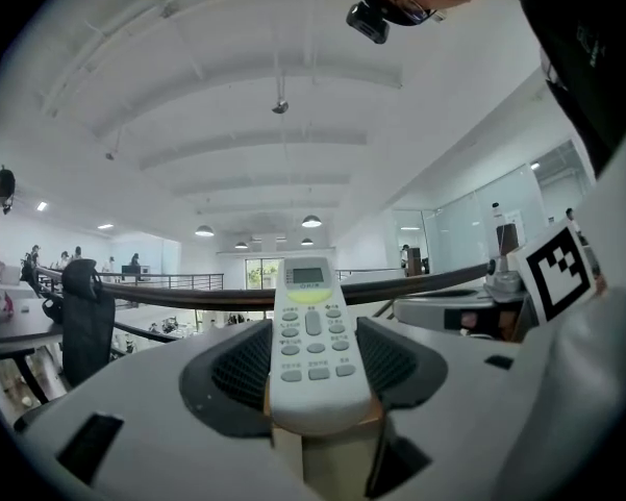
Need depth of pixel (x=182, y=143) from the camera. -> I'd estimate 2.32 metres.
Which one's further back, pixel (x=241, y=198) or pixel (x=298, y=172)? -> It's pixel (x=241, y=198).
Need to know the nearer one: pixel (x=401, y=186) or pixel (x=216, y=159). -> Pixel (x=401, y=186) sits closer.
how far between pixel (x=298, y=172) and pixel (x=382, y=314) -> The distance is about 3.89 metres.
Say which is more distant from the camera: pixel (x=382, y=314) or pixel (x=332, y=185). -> pixel (x=332, y=185)
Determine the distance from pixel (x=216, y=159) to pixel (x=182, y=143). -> approx 0.87 metres
